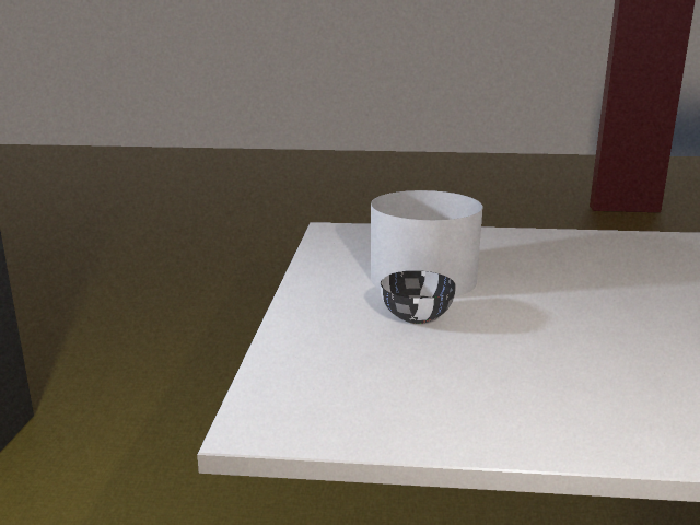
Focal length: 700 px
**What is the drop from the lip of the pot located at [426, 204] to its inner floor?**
14.6cm

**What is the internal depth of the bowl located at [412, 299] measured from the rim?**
5.7cm

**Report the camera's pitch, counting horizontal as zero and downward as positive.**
20 deg

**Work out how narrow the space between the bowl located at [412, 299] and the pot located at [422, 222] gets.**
1.8cm

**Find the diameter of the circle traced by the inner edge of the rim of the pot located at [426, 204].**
20.4cm

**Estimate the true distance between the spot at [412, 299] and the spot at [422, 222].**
16.5cm

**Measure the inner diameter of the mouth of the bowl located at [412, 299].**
12.1cm

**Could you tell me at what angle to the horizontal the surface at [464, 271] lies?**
89 deg

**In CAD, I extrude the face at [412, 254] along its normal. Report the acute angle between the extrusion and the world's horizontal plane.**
0 deg

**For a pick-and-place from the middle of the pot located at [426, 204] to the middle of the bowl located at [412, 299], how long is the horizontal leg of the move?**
18.3cm

